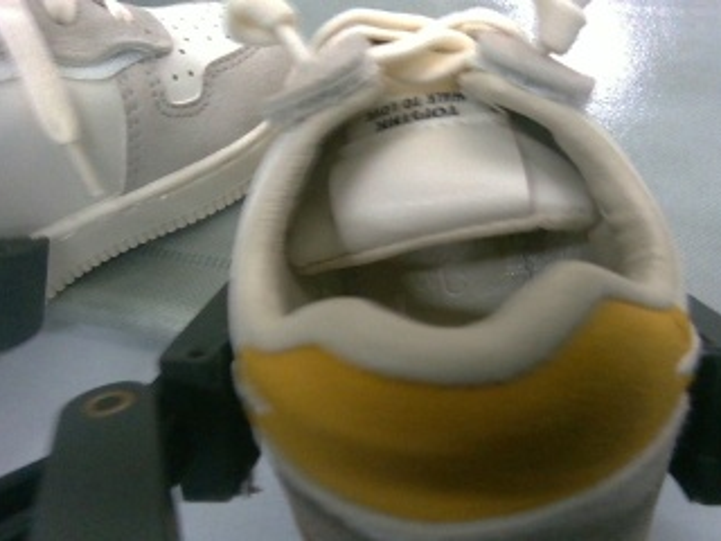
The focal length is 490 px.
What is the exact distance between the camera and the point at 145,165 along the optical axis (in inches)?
5.13

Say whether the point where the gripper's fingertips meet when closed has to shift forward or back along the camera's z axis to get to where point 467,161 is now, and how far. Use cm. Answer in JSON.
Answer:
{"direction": "back", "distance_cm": 4.4}

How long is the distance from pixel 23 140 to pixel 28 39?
20 millimetres

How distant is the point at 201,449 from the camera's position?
2.65 inches

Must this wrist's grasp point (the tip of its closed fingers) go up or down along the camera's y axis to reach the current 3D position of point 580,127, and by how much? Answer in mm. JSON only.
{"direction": "up", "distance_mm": 24}

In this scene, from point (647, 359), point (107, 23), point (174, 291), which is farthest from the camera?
point (174, 291)

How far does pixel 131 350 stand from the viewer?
13.5cm

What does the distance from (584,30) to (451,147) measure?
0.524 feet

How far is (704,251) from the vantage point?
130 millimetres

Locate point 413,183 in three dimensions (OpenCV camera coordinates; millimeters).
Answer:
(7, -12, 67)

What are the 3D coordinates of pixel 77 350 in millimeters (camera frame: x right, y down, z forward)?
(-75, 21, 137)

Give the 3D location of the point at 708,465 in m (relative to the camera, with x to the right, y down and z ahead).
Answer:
(0.047, 0.026, 0.062)

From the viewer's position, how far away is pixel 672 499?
88 millimetres

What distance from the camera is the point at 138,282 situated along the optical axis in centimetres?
14.2

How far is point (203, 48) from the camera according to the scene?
5.18 inches

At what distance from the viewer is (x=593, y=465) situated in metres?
0.047

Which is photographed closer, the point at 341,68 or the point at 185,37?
the point at 341,68

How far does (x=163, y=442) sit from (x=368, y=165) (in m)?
0.044

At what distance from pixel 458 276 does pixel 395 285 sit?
1.1 cm

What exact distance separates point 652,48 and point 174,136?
0.173 m

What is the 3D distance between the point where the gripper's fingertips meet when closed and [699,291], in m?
0.074

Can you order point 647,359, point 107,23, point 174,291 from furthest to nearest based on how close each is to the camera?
point 174,291 → point 107,23 → point 647,359

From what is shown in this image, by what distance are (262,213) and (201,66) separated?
0.290 feet

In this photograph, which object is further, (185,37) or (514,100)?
(185,37)

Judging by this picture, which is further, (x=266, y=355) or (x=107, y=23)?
(x=107, y=23)

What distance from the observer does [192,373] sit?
65mm

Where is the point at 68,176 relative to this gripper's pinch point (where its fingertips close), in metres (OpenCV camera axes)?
(-0.085, -0.028, 0.007)
